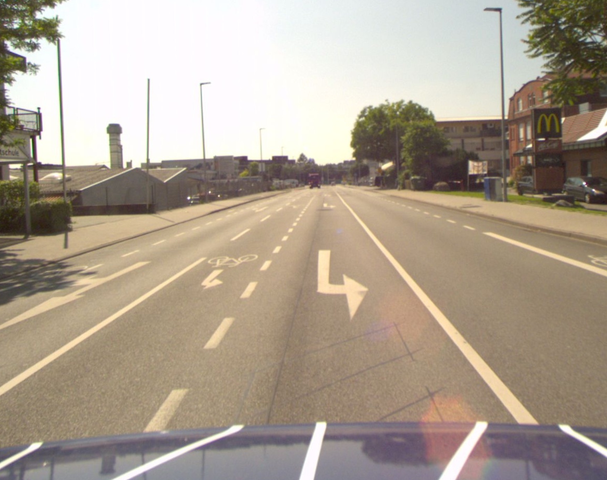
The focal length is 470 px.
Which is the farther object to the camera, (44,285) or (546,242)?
(546,242)

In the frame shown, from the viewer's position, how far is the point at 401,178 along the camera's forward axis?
52761 millimetres

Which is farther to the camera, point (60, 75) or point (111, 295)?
point (60, 75)

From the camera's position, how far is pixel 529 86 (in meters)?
63.4

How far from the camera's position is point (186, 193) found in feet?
105

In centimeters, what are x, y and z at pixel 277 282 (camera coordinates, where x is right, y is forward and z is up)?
(-41, 793, -65)

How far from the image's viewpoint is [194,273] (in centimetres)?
929

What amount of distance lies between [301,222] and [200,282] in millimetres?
9836

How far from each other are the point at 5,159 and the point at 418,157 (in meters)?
38.9

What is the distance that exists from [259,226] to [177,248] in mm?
4830

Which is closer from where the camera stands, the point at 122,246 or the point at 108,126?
the point at 122,246

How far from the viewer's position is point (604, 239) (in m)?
10.6

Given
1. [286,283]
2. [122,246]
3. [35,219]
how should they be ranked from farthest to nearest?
1. [35,219]
2. [122,246]
3. [286,283]

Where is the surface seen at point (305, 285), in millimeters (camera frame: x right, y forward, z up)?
(46, 7519, -670)

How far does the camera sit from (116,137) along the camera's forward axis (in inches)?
1884

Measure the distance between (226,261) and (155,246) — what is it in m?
4.60

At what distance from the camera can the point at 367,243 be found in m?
11.7

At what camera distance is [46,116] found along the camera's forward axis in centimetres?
2272

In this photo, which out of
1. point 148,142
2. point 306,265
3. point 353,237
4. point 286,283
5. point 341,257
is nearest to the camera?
point 286,283

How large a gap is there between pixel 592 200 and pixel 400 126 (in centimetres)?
3530

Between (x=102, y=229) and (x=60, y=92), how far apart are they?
5333 mm

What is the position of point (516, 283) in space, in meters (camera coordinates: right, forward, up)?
(3.25, 7.22, -0.63)

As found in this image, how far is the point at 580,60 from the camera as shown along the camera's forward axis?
41.2ft
